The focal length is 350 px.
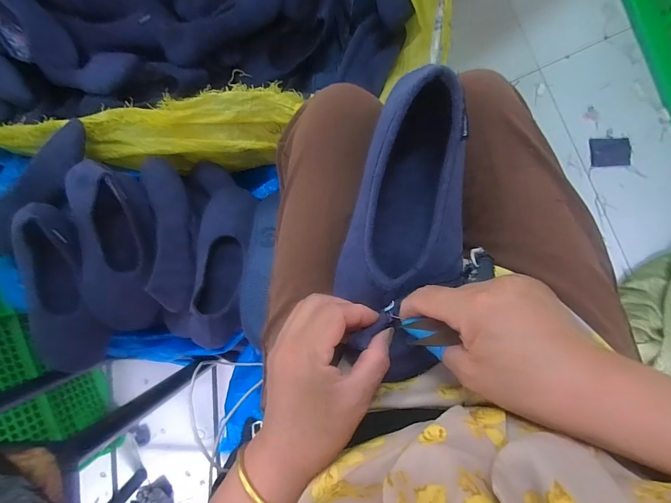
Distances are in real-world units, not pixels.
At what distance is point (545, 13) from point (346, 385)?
943mm

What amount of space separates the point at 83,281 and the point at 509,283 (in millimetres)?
590

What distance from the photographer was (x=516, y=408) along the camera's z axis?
19.8 centimetres

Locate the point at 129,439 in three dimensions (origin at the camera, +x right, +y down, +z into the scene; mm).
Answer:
(-503, 459, 845)

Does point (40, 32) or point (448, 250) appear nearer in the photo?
point (448, 250)

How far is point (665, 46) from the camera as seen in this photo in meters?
0.741

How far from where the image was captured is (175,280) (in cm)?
54.9

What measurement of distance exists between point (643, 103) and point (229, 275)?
3.087 ft

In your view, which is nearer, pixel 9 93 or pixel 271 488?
pixel 271 488

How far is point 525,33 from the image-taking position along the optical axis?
0.772 meters

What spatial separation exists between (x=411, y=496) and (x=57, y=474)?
1.154 ft

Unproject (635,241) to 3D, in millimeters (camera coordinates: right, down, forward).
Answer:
(643, -21, 741)

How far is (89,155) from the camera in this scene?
1.960ft

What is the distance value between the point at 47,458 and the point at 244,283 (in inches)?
11.51

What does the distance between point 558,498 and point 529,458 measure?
0.055ft

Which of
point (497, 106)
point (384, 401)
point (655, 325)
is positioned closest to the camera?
point (384, 401)

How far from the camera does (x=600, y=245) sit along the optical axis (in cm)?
32.8

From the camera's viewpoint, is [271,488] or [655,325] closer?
[271,488]

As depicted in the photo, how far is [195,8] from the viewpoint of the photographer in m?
0.674

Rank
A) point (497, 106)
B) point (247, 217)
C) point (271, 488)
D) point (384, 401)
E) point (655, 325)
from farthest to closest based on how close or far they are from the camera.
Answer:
1. point (655, 325)
2. point (247, 217)
3. point (497, 106)
4. point (384, 401)
5. point (271, 488)

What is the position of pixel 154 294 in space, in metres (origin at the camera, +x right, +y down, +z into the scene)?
(-0.276, 0.065, 0.526)

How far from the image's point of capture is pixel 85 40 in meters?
0.661

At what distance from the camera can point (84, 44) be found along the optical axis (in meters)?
0.662
